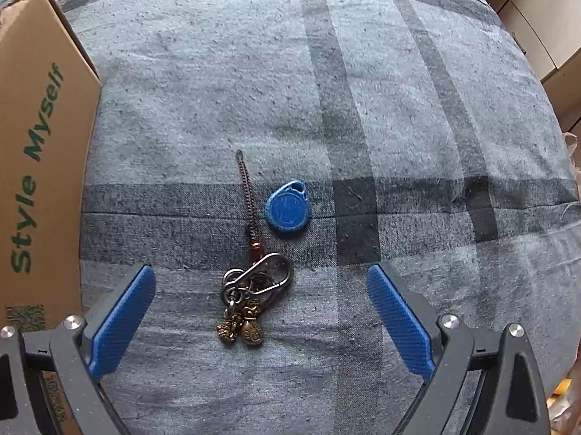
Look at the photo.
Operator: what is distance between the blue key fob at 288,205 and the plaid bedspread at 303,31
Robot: 15.6cm
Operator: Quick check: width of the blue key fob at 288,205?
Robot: 2.8cm
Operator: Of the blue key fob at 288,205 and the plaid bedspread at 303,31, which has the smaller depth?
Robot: the blue key fob
